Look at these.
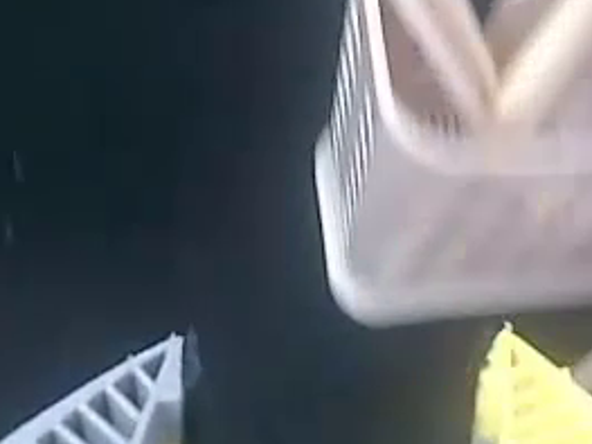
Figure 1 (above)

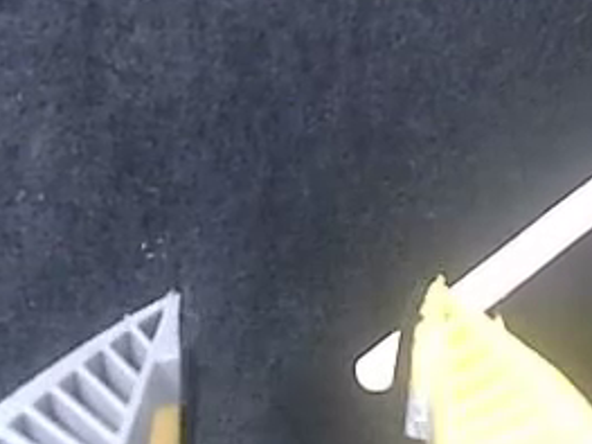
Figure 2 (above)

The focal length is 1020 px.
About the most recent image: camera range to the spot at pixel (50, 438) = 103 millimetres.
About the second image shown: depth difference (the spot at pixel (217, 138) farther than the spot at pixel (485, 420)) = 43 millimetres.
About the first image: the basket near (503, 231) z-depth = 304 millimetres.
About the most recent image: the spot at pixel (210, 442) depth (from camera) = 149 millimetres.
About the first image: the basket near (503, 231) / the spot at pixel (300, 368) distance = 90 millimetres.
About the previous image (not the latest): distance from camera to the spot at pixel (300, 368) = 351 millimetres.
